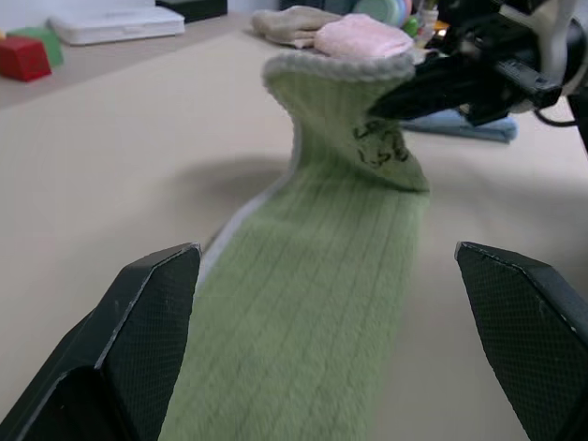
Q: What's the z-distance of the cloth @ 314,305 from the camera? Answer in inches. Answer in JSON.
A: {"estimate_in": 8.1}
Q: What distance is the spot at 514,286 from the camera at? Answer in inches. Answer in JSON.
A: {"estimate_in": 3.0}
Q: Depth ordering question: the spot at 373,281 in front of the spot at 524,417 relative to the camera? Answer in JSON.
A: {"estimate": false}
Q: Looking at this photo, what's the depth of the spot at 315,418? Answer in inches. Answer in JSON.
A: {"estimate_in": 6.2}
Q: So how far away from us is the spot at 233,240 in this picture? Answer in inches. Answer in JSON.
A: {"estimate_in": 9.4}
